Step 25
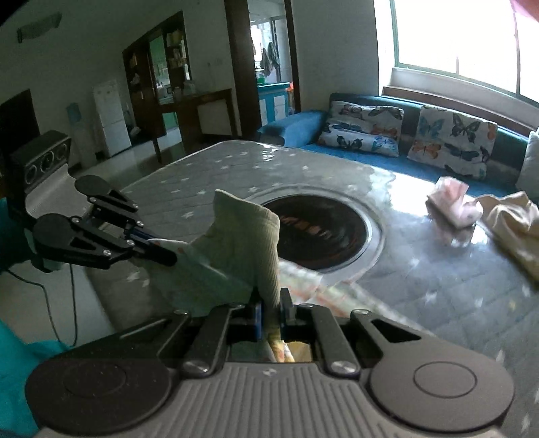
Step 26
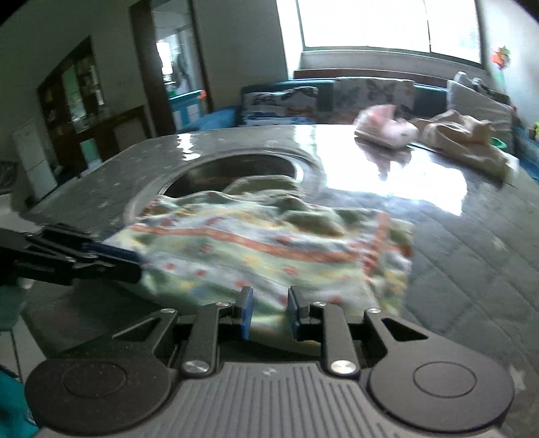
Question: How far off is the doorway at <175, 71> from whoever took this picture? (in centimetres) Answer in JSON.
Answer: {"value_cm": 332}

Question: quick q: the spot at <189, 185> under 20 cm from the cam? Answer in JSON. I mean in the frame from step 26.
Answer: {"value": false}

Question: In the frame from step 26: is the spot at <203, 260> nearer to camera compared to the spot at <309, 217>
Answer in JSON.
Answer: {"value": true}

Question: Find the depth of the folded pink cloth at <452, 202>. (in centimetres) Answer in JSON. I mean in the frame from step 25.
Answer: {"value_cm": 41}

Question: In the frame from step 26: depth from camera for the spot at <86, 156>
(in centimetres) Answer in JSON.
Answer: {"value_cm": 322}

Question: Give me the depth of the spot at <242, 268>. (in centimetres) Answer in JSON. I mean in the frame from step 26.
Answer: {"value_cm": 19}

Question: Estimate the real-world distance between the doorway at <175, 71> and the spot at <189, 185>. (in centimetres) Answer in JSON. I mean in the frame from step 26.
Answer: {"value_cm": 418}

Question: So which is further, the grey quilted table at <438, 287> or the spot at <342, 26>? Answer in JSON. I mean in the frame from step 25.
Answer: {"value": "spot at <342, 26>"}

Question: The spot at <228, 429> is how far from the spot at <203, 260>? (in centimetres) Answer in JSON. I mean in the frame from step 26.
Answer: {"value_cm": 18}

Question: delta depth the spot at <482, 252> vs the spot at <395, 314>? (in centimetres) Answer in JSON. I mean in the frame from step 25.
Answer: {"value_cm": 6}

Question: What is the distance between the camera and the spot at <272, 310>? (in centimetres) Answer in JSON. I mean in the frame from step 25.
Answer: {"value_cm": 12}

